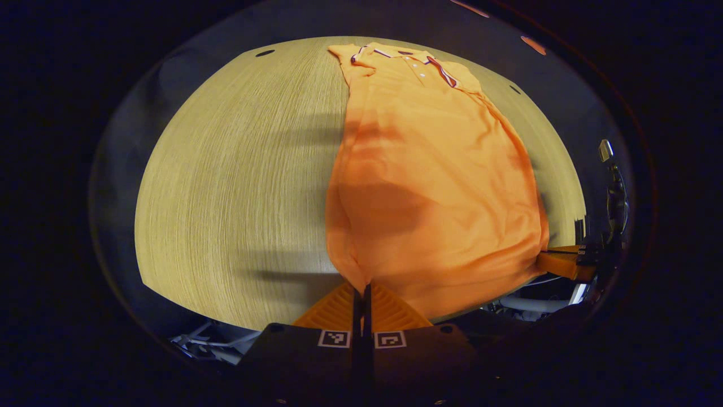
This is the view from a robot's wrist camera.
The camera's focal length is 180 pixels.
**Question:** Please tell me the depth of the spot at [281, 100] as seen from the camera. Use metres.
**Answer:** 0.188 metres.

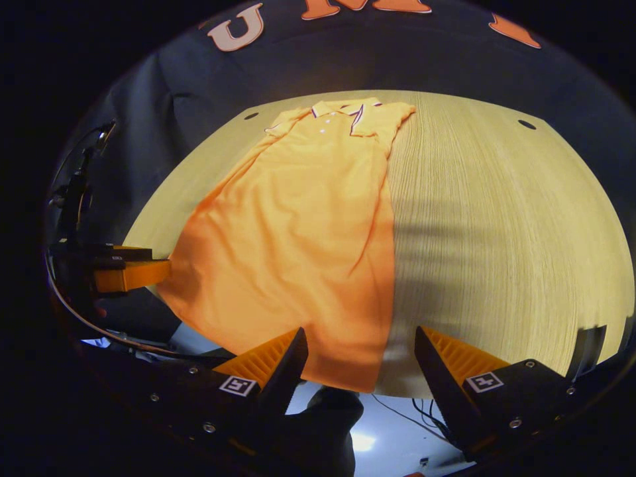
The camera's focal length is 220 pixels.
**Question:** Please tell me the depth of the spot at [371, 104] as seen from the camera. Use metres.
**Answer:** 0.369 metres.

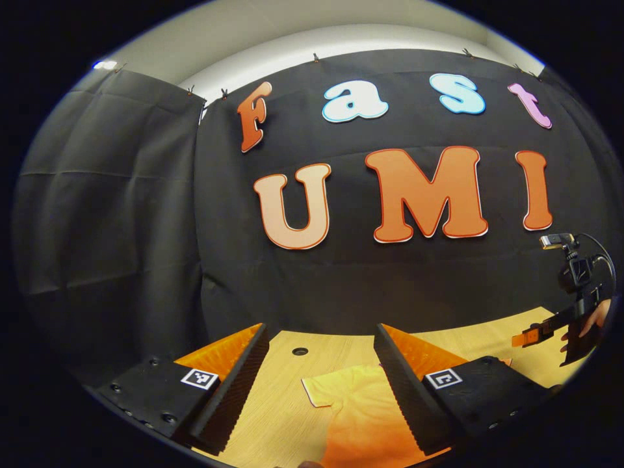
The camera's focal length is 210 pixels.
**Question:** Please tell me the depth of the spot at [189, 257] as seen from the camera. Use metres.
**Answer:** 0.729 metres.

